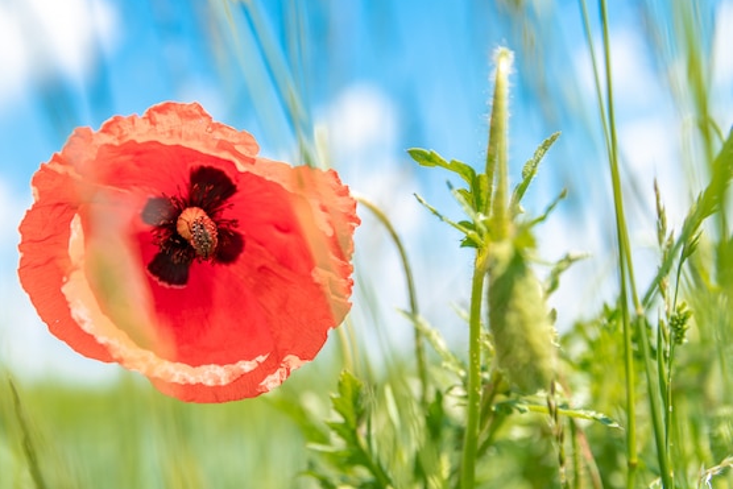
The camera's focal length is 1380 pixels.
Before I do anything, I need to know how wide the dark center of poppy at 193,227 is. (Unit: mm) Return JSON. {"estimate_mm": 23}
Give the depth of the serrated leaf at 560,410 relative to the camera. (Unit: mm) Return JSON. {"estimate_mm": 242}
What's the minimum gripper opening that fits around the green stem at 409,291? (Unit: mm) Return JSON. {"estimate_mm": 2}
